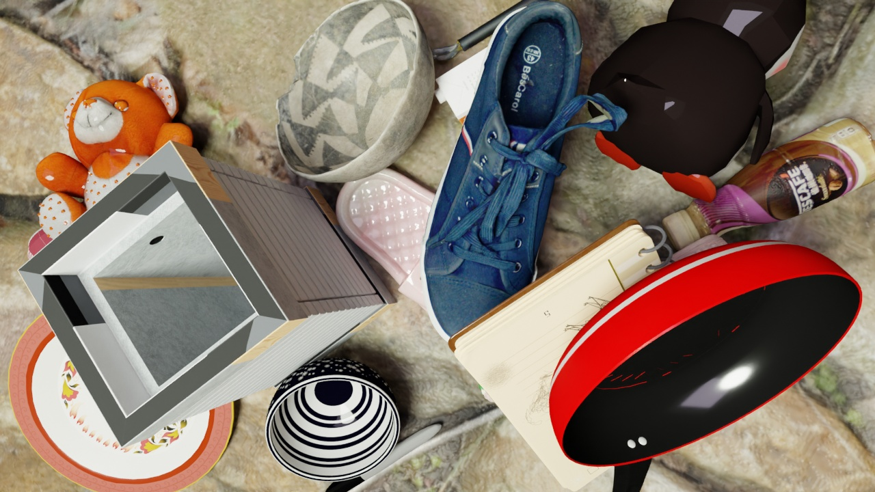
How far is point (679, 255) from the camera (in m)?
0.50
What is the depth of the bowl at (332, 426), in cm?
59.2
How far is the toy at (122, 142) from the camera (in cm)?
64.2
